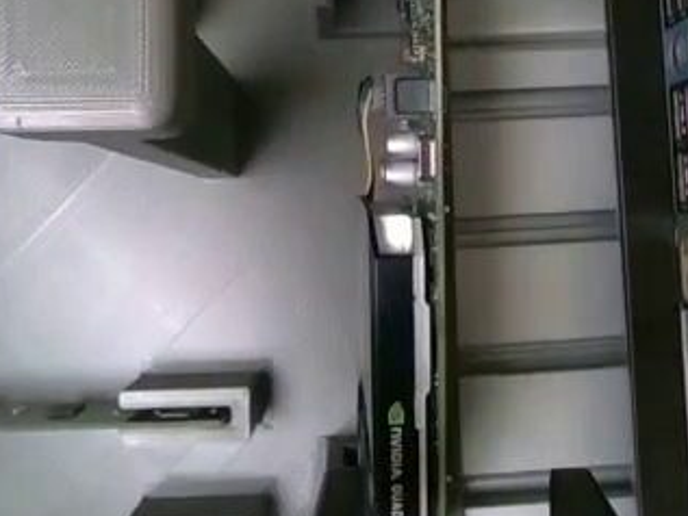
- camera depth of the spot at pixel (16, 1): 5 inches
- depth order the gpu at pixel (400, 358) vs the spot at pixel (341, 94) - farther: the spot at pixel (341, 94)
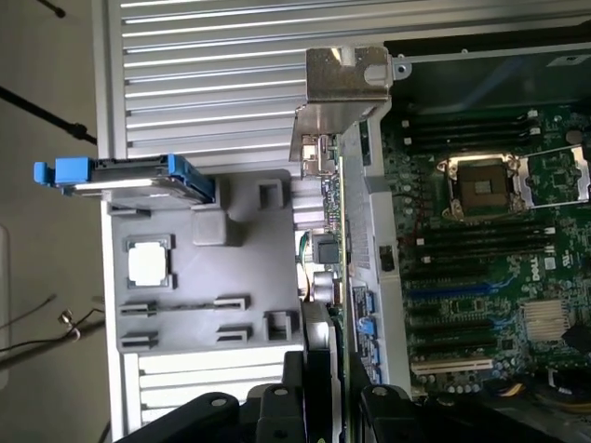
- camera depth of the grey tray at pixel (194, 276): 17 inches
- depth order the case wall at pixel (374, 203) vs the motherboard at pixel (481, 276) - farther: the motherboard
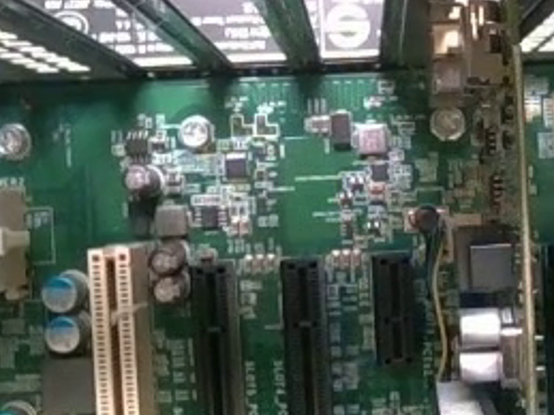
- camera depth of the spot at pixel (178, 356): 8 inches
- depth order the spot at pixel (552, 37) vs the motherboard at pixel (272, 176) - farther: the motherboard at pixel (272, 176)
